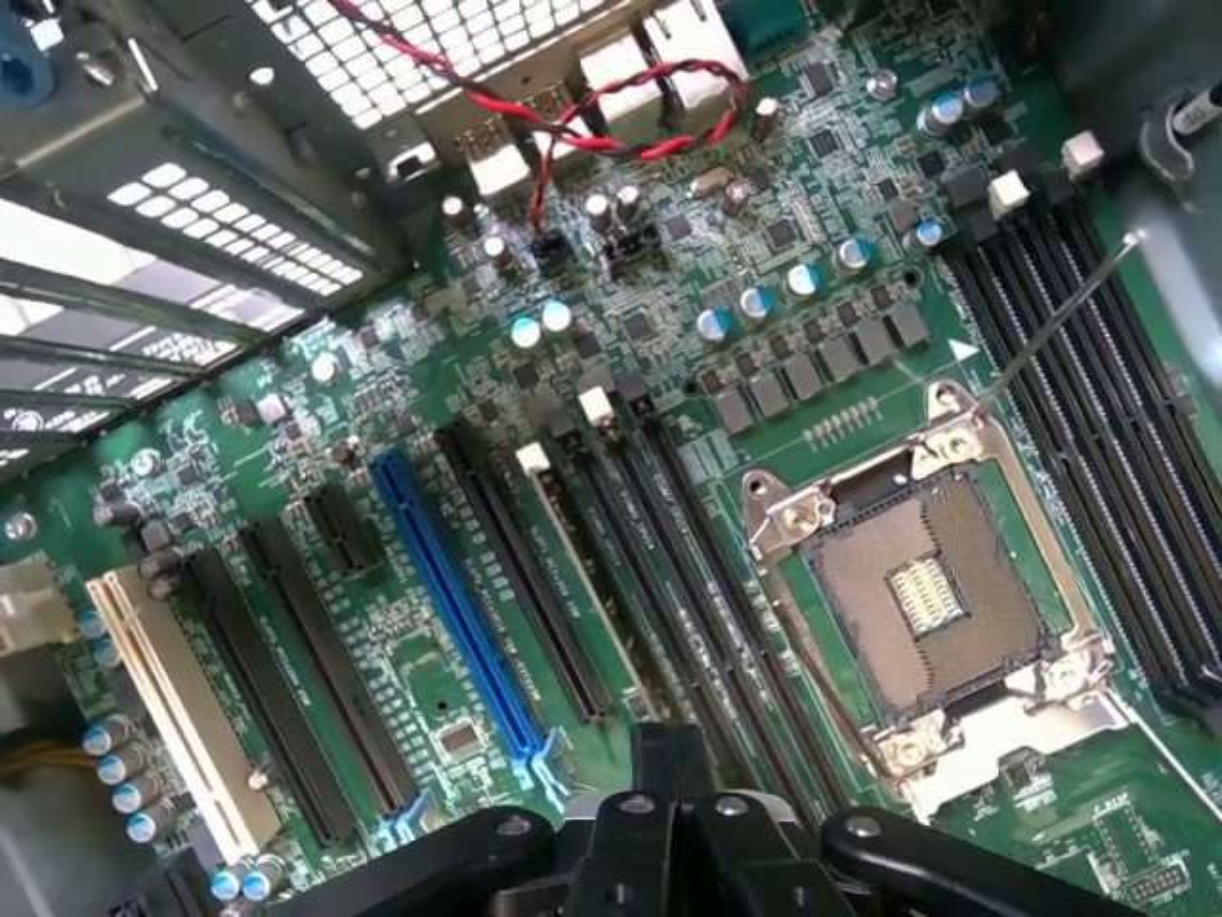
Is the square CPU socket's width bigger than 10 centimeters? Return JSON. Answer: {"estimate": false}
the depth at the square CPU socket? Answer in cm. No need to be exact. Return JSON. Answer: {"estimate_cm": 21}
